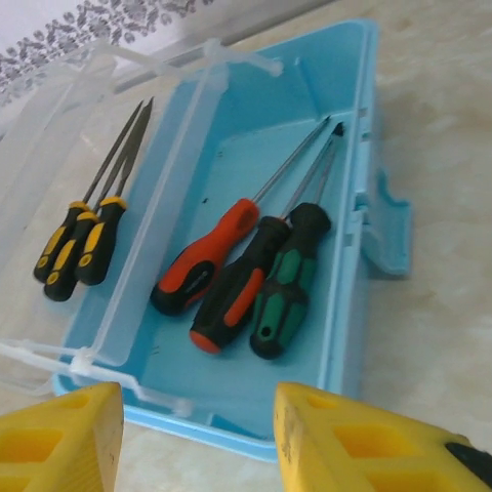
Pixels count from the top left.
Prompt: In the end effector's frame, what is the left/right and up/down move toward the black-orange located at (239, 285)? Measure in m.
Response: right by 0.026 m, down by 0.053 m

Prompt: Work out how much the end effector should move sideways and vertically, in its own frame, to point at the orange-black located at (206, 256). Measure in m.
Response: right by 0.007 m, down by 0.051 m

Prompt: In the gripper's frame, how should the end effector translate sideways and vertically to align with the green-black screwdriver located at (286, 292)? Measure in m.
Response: right by 0.051 m, down by 0.047 m

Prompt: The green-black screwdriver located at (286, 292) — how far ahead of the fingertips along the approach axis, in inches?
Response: approximately 4.9 in

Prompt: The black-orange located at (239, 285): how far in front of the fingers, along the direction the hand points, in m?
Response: approximately 0.143 m

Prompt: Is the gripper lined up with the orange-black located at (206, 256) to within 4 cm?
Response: no

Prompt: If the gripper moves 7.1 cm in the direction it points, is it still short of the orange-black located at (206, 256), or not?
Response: yes

